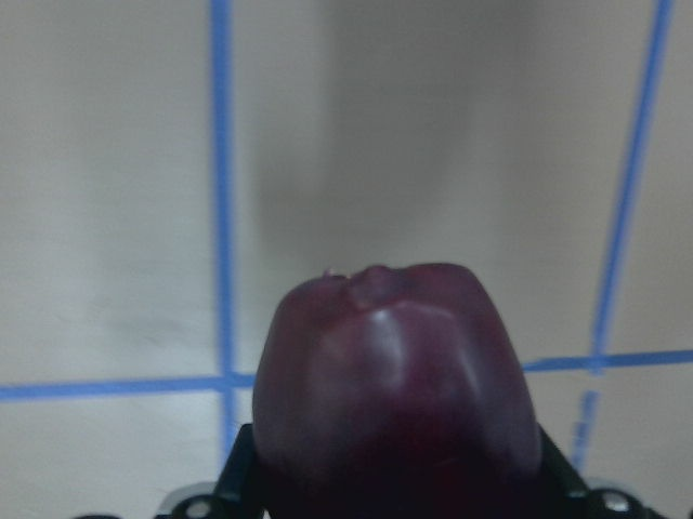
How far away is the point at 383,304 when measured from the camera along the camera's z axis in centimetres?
17.0

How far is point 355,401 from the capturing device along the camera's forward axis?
15.5 cm

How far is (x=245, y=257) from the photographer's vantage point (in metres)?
0.280

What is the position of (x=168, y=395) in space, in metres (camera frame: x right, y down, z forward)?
(-0.106, 0.079, 0.295)

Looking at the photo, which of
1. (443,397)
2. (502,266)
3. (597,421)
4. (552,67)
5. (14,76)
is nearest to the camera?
(443,397)

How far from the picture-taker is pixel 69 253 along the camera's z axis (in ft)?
0.871

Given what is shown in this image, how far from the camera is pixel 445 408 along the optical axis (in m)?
0.155

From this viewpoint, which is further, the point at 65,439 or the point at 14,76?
the point at 65,439

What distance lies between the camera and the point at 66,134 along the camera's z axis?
0.819 feet

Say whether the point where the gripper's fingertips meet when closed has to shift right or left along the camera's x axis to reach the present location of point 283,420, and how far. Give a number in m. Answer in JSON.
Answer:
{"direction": "left", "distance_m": 0.033}

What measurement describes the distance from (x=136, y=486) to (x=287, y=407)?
0.676 feet

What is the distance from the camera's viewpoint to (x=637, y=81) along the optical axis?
0.932ft

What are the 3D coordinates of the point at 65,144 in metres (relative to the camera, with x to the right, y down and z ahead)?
(-0.142, -0.059, 0.251)

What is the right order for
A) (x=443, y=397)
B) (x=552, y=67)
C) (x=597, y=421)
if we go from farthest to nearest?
(x=597, y=421), (x=552, y=67), (x=443, y=397)

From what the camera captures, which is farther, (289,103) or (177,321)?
(177,321)

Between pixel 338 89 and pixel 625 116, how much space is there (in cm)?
16.7

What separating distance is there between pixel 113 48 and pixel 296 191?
0.112 metres

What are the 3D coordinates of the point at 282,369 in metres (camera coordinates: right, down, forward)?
(-0.023, 0.037, 0.172)

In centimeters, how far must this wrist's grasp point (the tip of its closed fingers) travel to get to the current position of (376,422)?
1.1

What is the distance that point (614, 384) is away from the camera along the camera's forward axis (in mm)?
339

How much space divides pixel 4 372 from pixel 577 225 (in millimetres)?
341

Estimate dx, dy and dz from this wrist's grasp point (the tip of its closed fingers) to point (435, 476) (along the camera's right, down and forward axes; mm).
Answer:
(13, 7, -11)

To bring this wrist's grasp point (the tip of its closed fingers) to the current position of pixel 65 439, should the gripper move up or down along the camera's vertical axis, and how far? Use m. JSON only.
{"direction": "down", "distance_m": 0.047}

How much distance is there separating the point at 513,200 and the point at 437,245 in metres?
0.051

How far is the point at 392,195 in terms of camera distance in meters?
0.282

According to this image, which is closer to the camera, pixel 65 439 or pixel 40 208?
pixel 40 208

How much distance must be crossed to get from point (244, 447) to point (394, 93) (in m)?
0.199
